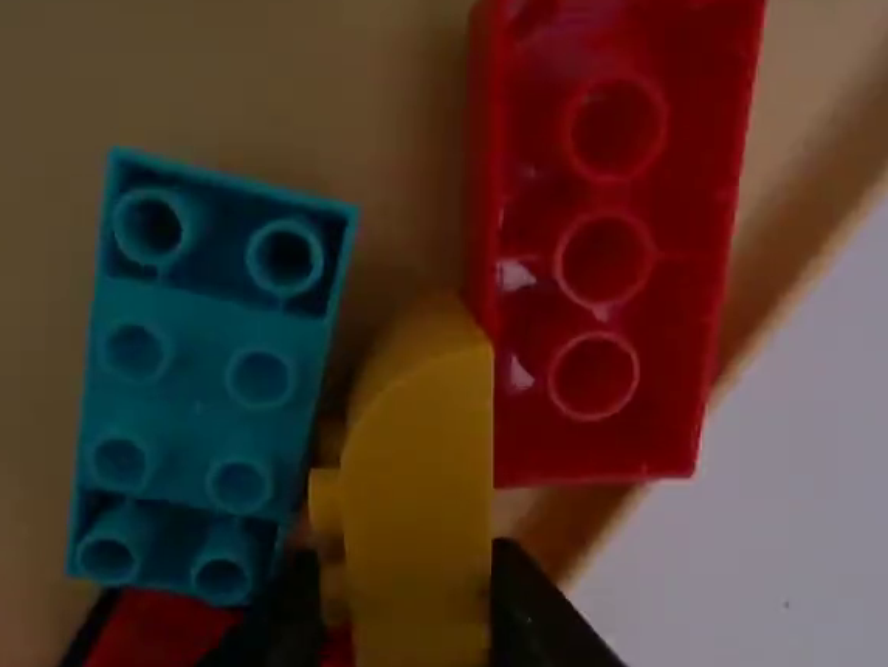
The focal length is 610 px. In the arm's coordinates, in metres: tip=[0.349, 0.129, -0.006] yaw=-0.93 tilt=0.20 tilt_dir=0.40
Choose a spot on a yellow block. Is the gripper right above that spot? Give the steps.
Yellow block: at (423, 504)
Where the gripper would land: (408, 576)
Offset right in the picture ≈ 0.002 m
Offset up in the picture ≈ 0.020 m
Picture right, in the arm's axes = (cos(yaw), sin(yaw)) = (cos(-0.93), sin(-0.93)) = (0.598, -0.802)
Picture up, in the arm's axes = (-sin(yaw), cos(yaw)) = (0.802, 0.598)
Move = offset right × picture right + offset up × picture up = 0.002 × (0.598, -0.802) + 0.020 × (0.802, 0.598) = (0.017, 0.010) m
Goal = tip + move = (0.349, 0.129) + (0.017, 0.010) = (0.366, 0.139) m
Length of the move = √(0.017² + 0.010²) = 0.01972 m
Lined up (within 0.02 m)? 0.01972 < 0.02, so yes
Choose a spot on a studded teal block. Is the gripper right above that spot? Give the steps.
Studded teal block: at (206, 366)
Where the gripper would land: (408, 576)
Offset right in the picture ≈ -0.027 m
Offset up in the picture ≈ 0.036 m
Picture right, in the arm's axes = (cos(yaw), sin(yaw)) = (cos(-0.93), sin(-0.93)) = (0.598, -0.802)
Picture up, in the arm's axes = (-sin(yaw), cos(yaw)) = (0.802, 0.598)
Move = offset right × picture right + offset up × picture up = -0.027 × (0.598, -0.802) + 0.036 × (0.802, 0.598) = (0.013, 0.043) m
Goal = tip + move = (0.349, 0.129) + (0.013, 0.043) = (0.362, 0.172) m
Length of the move = √(0.013² + 0.043²) = 0.045 m
Lined up (within 0.02 m)? 0.045 ≥ 0.02, so no
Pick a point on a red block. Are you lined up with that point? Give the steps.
Red block: at (609, 242)
Where the gripper would land: (408, 576)
Offset right in the picture ≈ 0.027 m
Offset up in the picture ≈ 0.052 m
Picture right, in the arm's axes = (cos(yaw), sin(yaw)) = (cos(-0.93), sin(-0.93)) = (0.598, -0.802)
Picture up, in the arm's axes = (-sin(yaw), cos(yaw)) = (0.802, 0.598)
Move = offset right × picture right + offset up × picture up = 0.027 × (0.598, -0.802) + 0.052 × (0.802, 0.598) = (0.058, 0.009) m
Goal = tip + move = (0.349, 0.129) + (0.058, 0.009) = (0.407, 0.138) m
Length of the move = √(0.058² + 0.009²) = 0.059 m
Lined up (within 0.02 m)? 0.059 ≥ 0.02, so no
